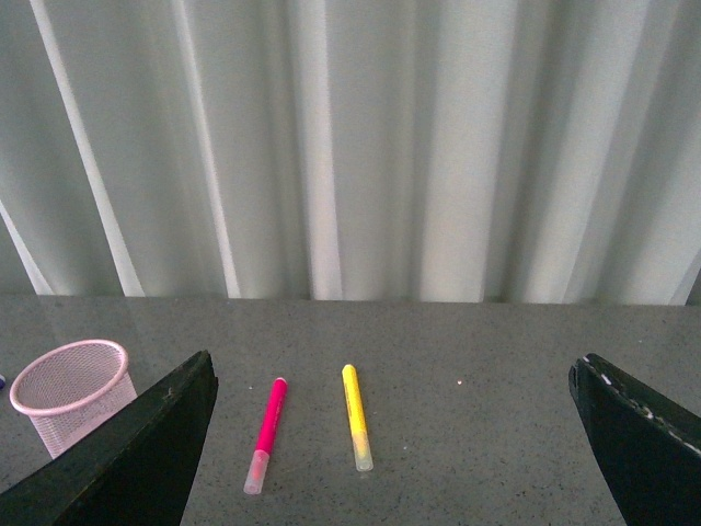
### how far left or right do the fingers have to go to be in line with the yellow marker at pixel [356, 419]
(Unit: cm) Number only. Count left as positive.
0.4

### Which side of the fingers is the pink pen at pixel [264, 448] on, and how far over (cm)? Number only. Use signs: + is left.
9.1

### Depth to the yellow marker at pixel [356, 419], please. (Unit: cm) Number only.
44.1

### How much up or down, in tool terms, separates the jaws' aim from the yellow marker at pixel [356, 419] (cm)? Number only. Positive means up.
-28.3

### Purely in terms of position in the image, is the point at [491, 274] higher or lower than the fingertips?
higher

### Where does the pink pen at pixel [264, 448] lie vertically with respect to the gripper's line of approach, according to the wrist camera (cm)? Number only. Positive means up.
-28.6

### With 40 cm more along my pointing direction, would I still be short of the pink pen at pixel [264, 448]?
no

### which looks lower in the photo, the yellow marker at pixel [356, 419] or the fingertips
the yellow marker at pixel [356, 419]

